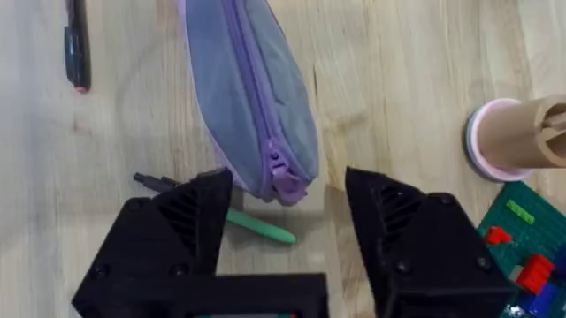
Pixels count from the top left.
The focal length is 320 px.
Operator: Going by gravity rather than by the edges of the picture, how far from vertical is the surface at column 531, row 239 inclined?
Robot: 85°
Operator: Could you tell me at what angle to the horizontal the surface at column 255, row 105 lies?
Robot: 11°
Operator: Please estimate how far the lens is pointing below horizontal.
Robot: 82°
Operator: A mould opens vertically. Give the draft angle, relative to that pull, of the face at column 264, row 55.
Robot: 47°
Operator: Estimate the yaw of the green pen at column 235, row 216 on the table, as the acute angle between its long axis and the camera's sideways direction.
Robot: 22°
